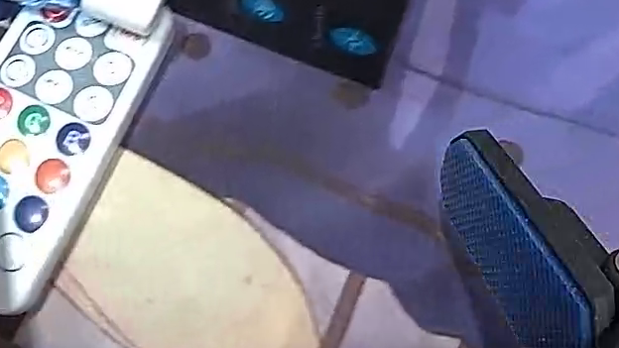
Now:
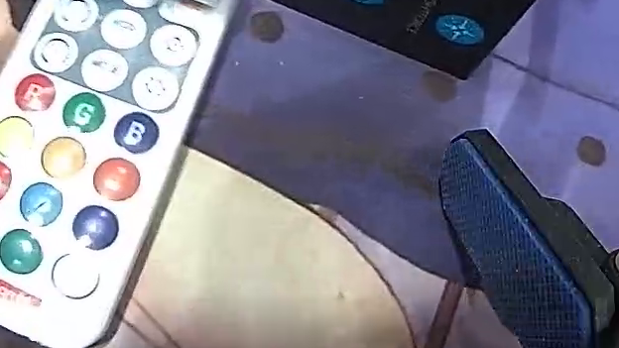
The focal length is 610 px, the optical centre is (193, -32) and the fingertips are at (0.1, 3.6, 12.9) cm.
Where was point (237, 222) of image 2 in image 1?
[160, 213]
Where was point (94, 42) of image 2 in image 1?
[49, 63]
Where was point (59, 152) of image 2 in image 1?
[10, 151]
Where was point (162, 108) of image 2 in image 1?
[96, 120]
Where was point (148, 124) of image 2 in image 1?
[83, 132]
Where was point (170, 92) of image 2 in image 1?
[104, 107]
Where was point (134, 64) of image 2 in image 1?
[78, 83]
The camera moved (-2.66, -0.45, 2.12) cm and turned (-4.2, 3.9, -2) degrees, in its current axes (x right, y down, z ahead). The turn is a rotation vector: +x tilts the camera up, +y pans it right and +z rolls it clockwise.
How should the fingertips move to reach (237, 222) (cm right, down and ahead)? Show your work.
Same point in image 1: (160, 213)
Lens distortion: large, but it mostly cancels out here
With the camera's turn undone = (160, 213) rotated by (4.2, -3.9, 2) degrees = (112, 162)
Parallax in x = 112 − 237 = -125 px
Pixels from centre = 112 − 193 = -81 px
Depth = (focal length × move right − pixels from centre × move ahead) ÷ parallax = (610 × (-2.66) − (-81) × 2.12) ÷ (-125) = (-1622.6 − (-171.72)) ÷ (-125) = -1450.88 ÷ (-125) = 11.6 cm
Right of the camera ≈ 0.9 cm
Down from the camera ≈ 5.2 cm
From the fingertips = (right, down, depth) − fingertips = (0.9, 5.2, 11.6) − (0.1, 3.6, 12.9) = (0.8, 1.6, -1.3) cm
Between the fingers? maybe
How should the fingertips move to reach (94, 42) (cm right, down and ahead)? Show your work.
Same point in image 1: (49, 63)
Lens distortion: small
With the camera's turn undone = (49, 63) rotated by (4.2, -3.9, 2) degrees = (3, 13)
Parallax in x = 3 − 94 = -91 px
Pixels from centre = 3 − 193 = -190 px
Depth = (focal length × move right − pixels from centre × move ahead) ÷ parallax = (610 × (-2.66) − (-190) × 2.12) ÷ (-91) = (-1622.6 − (-402.8)) ÷ (-91) = -1219.8 ÷ (-91) = 13.4 cm
Right of the camera = (x − centre x) × depth ÷ focal length = (94 − 193) × 13.4 ÷ 610 = -2.2 cm
Down from the camera = (y − centre y) × depth ÷ focal length = (42 − (-32)) × 13.4 ÷ 610 = 1.6 cm
From the fingertips = (right, down, depth) − fingertips = (-2.2, 1.6, 13.4) − (0.1, 3.6, 12.9) = (-2.3, -2.0, 0.5) cm
Between the fingers? no
